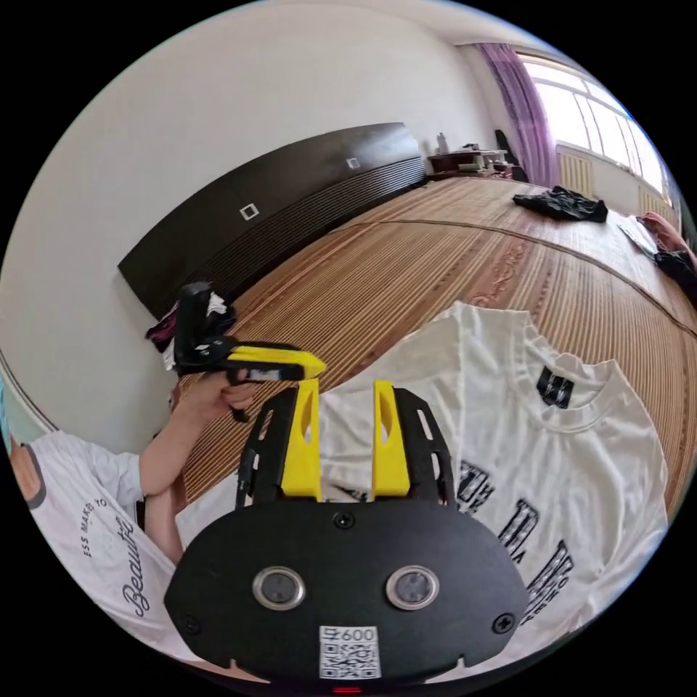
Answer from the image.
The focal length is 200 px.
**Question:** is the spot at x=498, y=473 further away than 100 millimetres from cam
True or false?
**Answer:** True

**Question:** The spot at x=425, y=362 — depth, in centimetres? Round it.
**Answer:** About 33 centimetres

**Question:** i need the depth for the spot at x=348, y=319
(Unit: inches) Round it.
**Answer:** About 20 inches

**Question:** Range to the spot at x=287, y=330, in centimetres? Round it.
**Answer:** About 59 centimetres

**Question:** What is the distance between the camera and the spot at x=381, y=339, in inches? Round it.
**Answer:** About 17 inches

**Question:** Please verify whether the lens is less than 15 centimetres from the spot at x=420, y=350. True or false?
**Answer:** False

